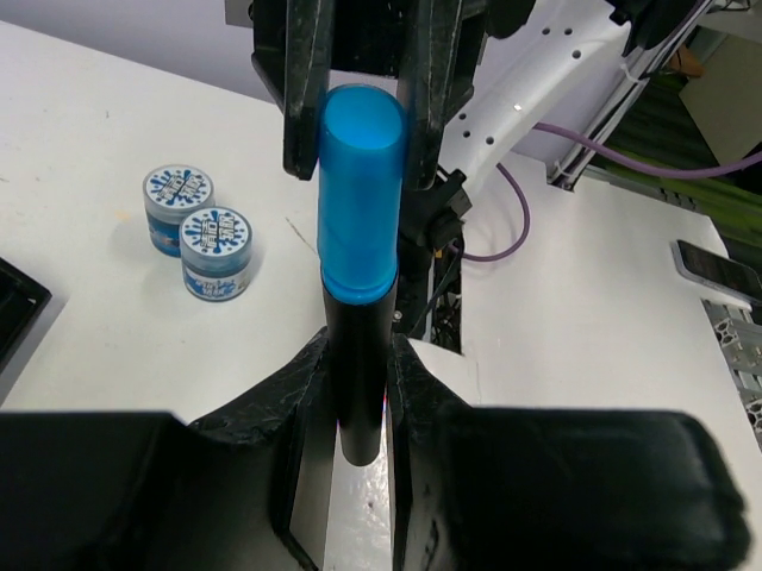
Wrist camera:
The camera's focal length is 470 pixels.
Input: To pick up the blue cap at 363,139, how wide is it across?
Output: 0.016 metres
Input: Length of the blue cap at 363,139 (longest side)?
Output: 0.044 metres
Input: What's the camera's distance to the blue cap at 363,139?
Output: 0.081 metres
